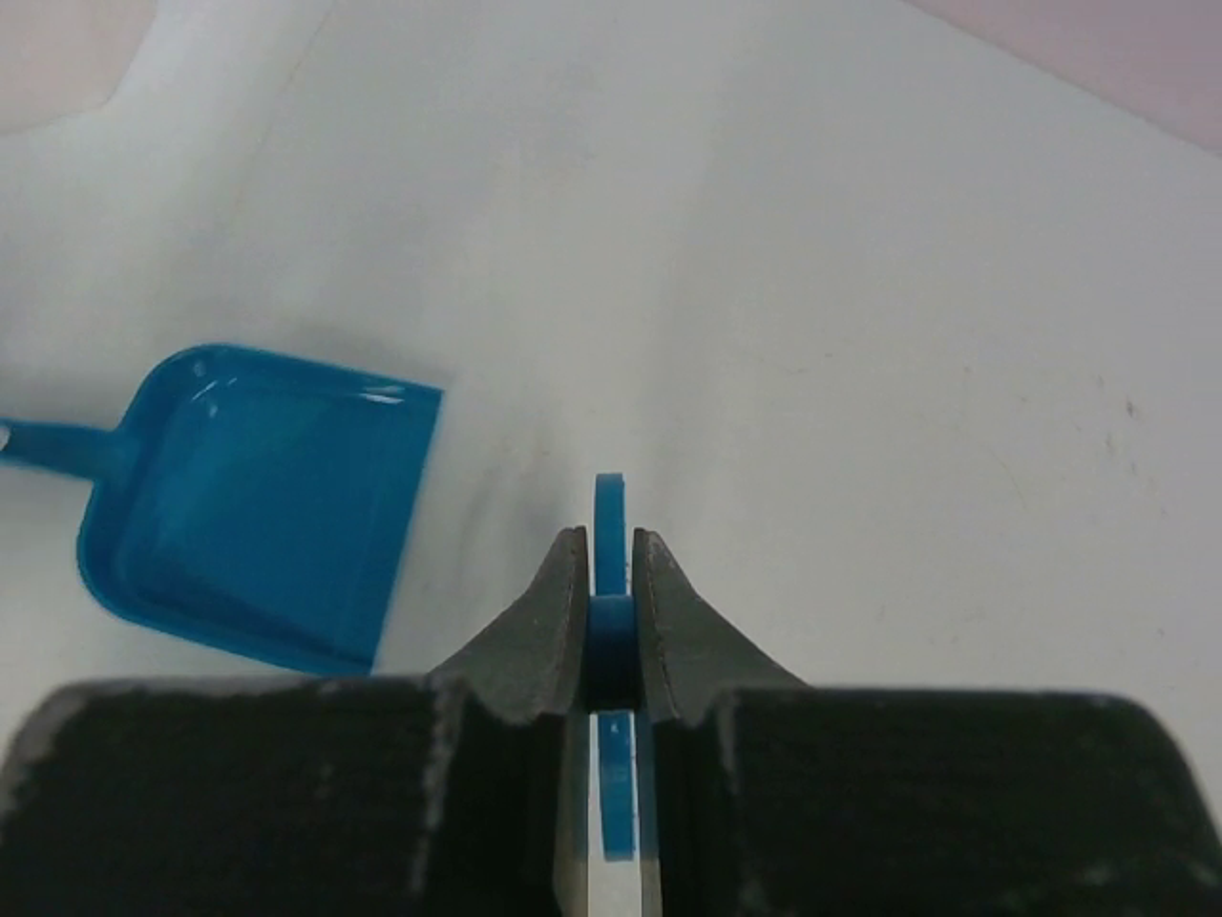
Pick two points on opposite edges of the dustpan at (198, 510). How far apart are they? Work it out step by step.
Physical size ≈ 12.2 cm
Edges: (170, 633), (236, 346)
Size in the image = √((236 - 170)² + (633 - 346)²) = 294 px
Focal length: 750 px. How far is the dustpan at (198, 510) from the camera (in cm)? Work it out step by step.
Distance from the camera = focal length × physical size / size in the image = 750 × 12.2 / 294 = 31.1 cm
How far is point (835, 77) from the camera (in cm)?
45.7
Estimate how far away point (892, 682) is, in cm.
33.9
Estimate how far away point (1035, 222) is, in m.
0.45
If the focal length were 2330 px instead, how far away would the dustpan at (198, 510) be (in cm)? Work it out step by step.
Distance from the camera = focal length × physical size / size in the image = 2330 × 12.2 / 294 = 96.7 cm
